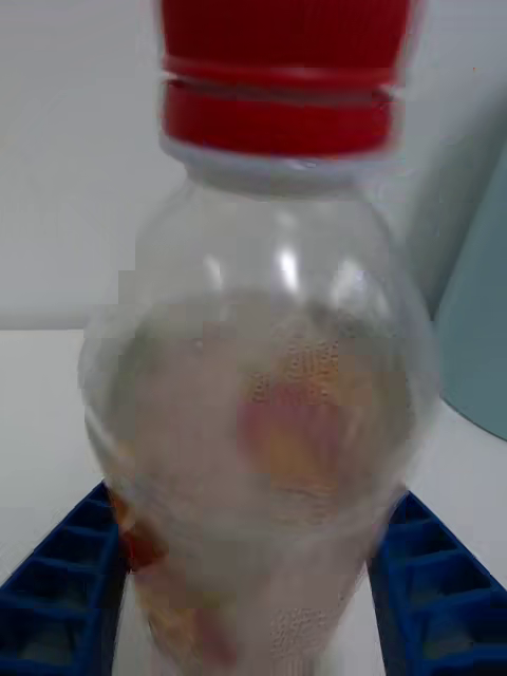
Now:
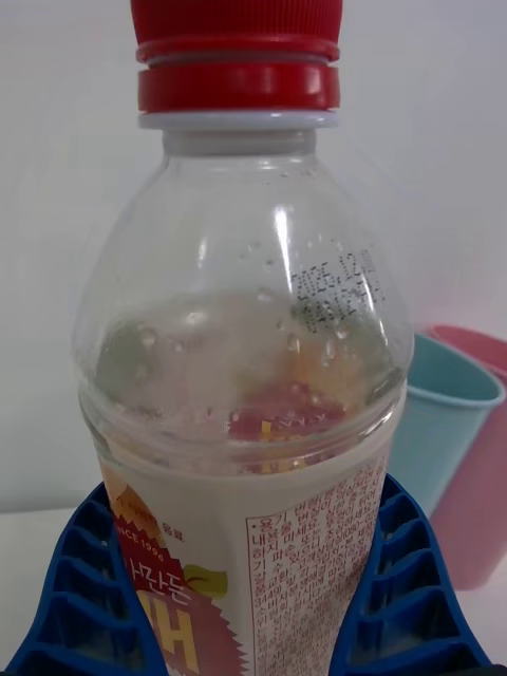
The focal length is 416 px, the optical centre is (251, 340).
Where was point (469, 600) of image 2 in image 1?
out of view
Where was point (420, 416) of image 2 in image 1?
out of view
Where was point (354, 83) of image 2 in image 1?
out of view
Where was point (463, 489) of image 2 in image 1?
out of view
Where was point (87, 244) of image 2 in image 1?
out of view
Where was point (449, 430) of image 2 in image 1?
out of view
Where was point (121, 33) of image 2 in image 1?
out of view
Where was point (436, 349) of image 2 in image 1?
out of view
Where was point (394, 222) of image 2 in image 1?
out of view
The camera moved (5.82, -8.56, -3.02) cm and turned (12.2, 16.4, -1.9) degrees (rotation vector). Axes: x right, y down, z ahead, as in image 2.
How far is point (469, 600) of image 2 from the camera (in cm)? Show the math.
In image 1: out of view, so can't triangulate
Depth ≈ 39.1 cm
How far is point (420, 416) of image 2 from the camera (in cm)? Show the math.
In image 1: out of view, so can't triangulate
Depth ≈ 25.5 cm
